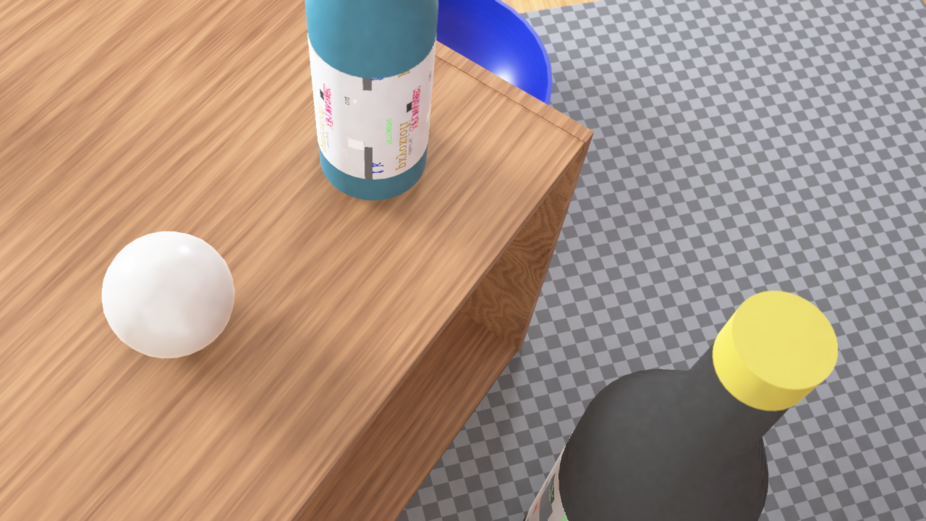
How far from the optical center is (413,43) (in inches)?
11.59

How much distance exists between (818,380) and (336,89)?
175mm

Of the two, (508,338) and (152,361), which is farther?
(508,338)

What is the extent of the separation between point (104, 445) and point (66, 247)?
0.261ft

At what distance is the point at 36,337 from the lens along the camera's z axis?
1.073 ft

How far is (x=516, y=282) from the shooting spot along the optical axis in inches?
20.17

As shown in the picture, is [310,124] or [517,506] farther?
[517,506]

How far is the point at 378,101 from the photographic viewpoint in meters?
0.312

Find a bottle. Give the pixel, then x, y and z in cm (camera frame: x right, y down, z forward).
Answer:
(693, 425), at (7.3, 5.2, 29.7)

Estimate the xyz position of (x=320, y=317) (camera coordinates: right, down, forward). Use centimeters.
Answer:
(-5.2, 2.1, 33.9)

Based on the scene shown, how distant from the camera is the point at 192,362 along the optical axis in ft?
1.073

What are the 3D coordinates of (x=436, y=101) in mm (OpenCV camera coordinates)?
(-11, -67, 391)

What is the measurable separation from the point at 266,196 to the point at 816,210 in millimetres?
433

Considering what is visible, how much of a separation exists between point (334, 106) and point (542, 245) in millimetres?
176

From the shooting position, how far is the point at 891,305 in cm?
61.8

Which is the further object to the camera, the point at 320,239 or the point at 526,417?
the point at 526,417

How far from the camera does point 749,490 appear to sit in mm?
329

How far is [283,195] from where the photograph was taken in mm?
363
